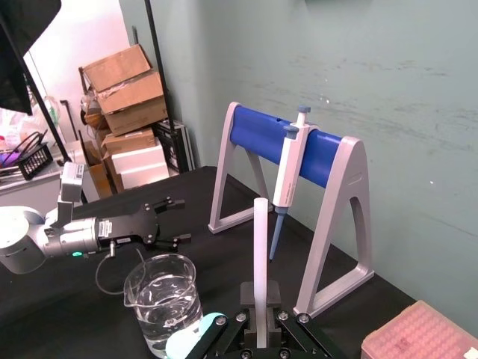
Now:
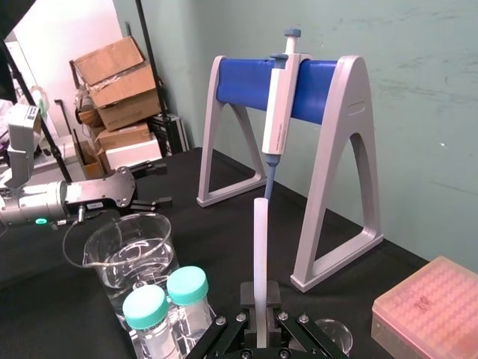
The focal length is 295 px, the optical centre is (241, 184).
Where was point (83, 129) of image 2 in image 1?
[88, 130]
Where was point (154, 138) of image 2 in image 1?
[158, 144]
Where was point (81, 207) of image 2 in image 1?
[112, 242]
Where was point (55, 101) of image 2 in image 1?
[61, 101]
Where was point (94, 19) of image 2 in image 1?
[101, 22]
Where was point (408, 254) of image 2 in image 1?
[395, 290]
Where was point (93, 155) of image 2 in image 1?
[97, 157]
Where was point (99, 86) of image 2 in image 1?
[107, 93]
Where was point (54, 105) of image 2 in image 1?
[60, 105]
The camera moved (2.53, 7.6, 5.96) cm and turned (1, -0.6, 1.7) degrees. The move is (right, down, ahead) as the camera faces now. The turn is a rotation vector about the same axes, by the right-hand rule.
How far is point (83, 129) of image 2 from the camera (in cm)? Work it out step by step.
In image 1: (88, 130)
Lens distortion: small
With the camera's turn undone = (88, 130) rotated by (-1, 0.6, -1.7) degrees = (91, 140)
Parallax in y = 140 - 129 = 11 px
Pixels from centre = 140 - 184 = -44 px
Depth = (focal length * move down - pixels from centre * move ahead) / parallax = (295 * 7.6 - (-44) * 5.96) / 11 = (2242 - (-262.24)) / 11 = 2504.24 / 11 = 227.7 cm
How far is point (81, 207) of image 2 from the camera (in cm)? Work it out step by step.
In image 1: (112, 242)
Lens distortion: small
With the camera's turn undone = (112, 242) rotated by (-1, 0.6, -1.7) degrees = (117, 251)
Parallax in y = 251 - 207 = 44 px
Pixels from centre = 251 - 184 = 67 px
Depth = (focal length * move down - pixels from centre * move ahead) / parallax = (295 * 7.6 - 67 * 5.96) / 44 = (2242 - 399.32) / 44 = 1842.68 / 44 = 41.9 cm
